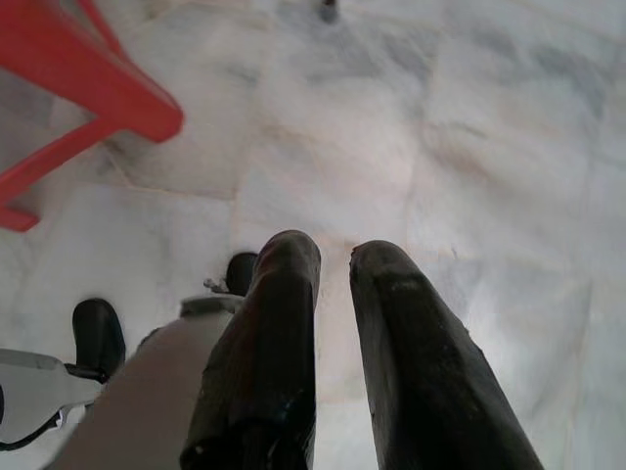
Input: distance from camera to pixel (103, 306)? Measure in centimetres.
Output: Approximately 63.7 centimetres.
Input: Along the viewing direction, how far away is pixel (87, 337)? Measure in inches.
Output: It's 24.6 inches away.
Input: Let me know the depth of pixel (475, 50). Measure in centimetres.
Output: 65.8 centimetres.
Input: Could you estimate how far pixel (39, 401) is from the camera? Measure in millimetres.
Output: 397 millimetres, roughly.
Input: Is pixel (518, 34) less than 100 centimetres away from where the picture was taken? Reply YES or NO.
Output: YES
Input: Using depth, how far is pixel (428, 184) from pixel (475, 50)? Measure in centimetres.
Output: Around 23.9 centimetres, point to point.
